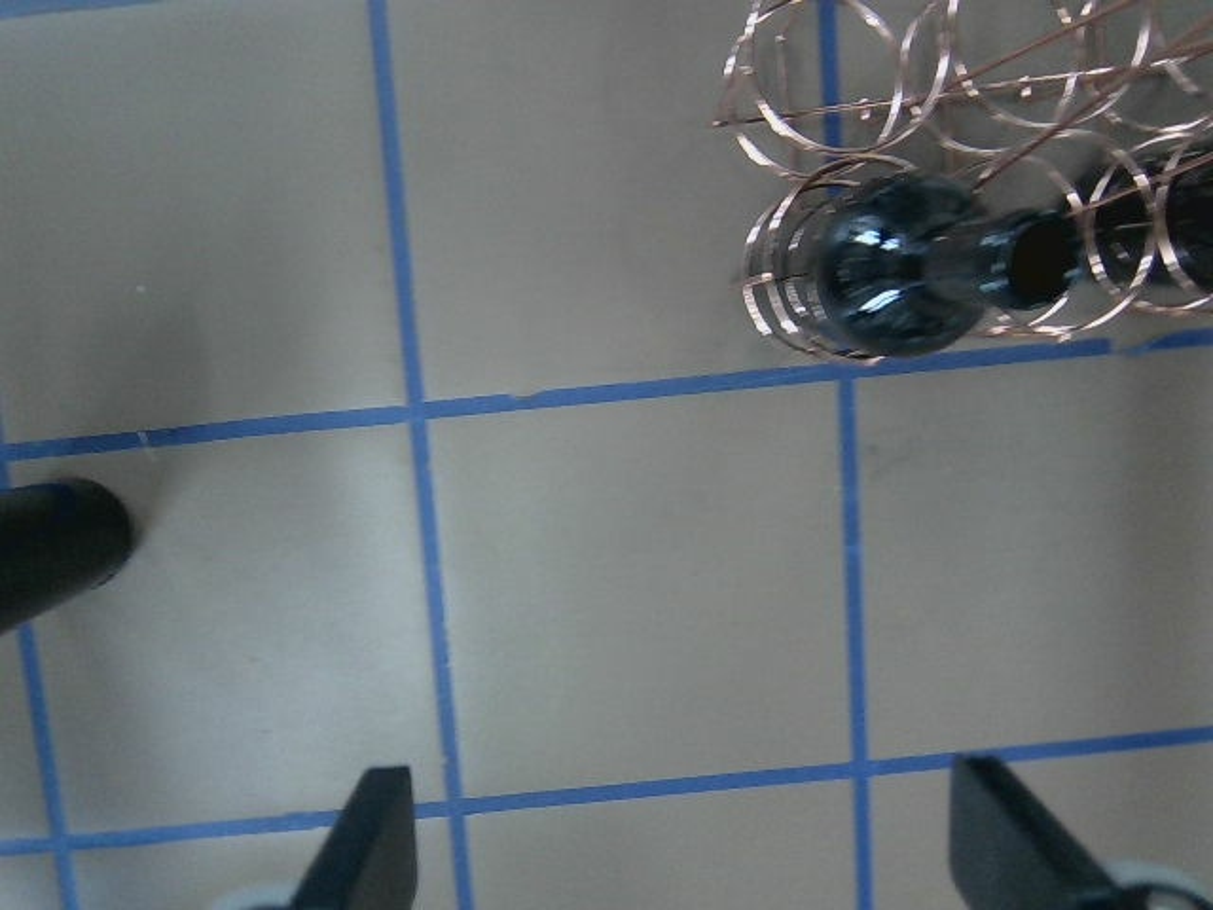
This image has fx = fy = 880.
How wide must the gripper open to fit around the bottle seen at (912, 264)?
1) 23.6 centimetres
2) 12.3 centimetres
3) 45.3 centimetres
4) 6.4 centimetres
4)
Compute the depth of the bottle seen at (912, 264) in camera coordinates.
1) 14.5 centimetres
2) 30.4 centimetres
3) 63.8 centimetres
2)
